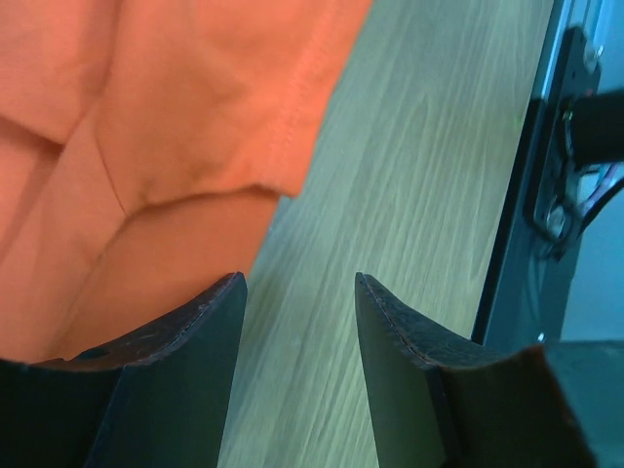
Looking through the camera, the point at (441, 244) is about 24.1 centimeters away.
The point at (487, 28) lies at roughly 26.8 centimeters from the camera.
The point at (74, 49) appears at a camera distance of 11.0 centimeters.
